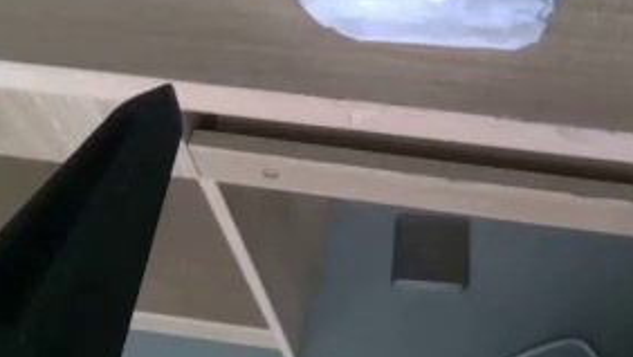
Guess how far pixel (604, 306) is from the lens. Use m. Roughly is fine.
About 1.06 m from the camera.
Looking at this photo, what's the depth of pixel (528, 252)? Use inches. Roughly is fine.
About 44 in.
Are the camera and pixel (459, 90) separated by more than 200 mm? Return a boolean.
True
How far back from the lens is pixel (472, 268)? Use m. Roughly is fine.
Pixel (472, 268) sits about 1.11 m away.
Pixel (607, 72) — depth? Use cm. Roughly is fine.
Roughly 41 cm.
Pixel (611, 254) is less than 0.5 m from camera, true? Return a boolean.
False
